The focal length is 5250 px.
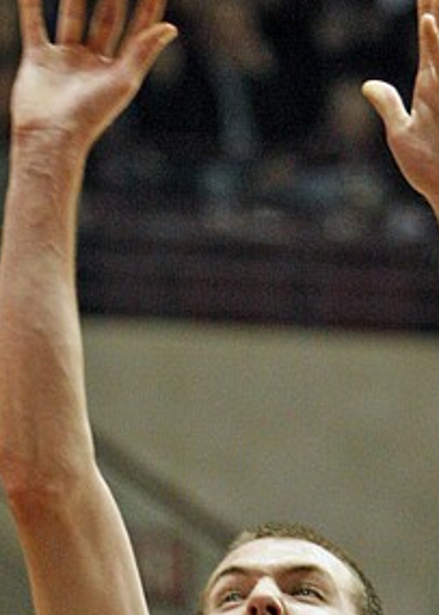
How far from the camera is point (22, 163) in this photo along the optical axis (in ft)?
25.8

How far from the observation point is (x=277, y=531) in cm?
853

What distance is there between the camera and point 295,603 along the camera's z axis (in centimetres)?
813

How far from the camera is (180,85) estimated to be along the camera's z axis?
22884mm

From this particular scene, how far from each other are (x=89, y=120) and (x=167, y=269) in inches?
551

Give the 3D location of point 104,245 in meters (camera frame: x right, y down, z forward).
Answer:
(-0.48, -0.26, 21.79)

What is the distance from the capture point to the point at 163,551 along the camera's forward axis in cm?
2115

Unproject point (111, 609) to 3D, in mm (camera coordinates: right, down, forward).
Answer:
(-157, 437, 7589)

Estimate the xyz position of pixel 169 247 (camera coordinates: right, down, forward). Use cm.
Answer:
(-21, -25, 2195)

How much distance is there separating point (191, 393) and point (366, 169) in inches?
60.9

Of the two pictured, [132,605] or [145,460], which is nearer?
[132,605]

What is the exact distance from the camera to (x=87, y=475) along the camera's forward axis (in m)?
7.60

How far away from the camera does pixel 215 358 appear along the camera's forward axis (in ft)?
72.8

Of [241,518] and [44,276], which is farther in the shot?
[241,518]

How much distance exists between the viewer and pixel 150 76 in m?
22.5

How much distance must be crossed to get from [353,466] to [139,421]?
0.97 metres

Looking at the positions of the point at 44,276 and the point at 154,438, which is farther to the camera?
the point at 154,438

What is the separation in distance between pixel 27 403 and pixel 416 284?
49.2 feet

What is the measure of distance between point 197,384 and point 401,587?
1.22m

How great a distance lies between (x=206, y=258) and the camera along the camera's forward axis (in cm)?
2206

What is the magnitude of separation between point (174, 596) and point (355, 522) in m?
1.28
